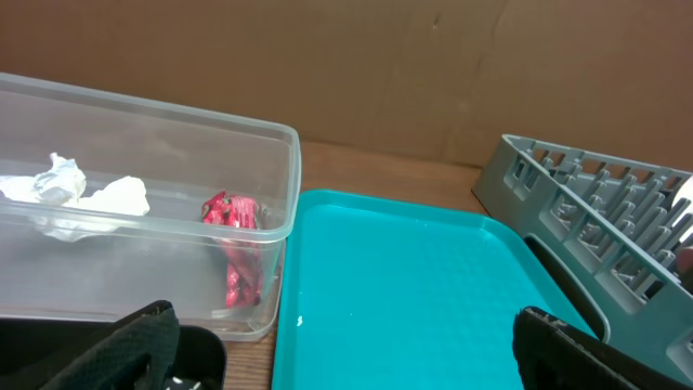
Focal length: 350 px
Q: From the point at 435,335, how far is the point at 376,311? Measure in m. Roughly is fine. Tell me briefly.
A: My estimate is 0.06 m.
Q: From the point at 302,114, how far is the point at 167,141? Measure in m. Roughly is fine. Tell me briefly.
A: My estimate is 0.27 m.
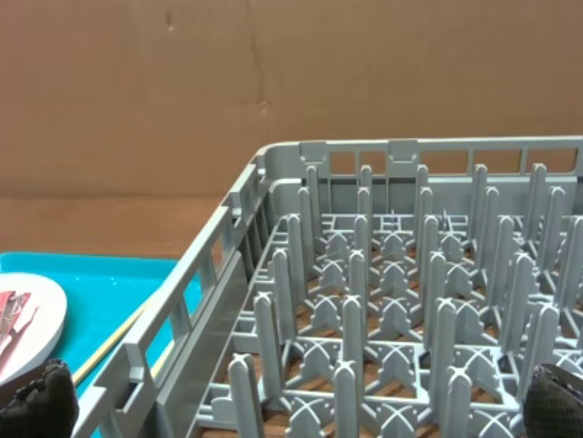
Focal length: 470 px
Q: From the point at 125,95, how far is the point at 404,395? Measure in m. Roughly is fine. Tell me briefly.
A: My estimate is 0.50 m.
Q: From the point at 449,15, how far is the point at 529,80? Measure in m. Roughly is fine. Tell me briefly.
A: My estimate is 0.12 m.
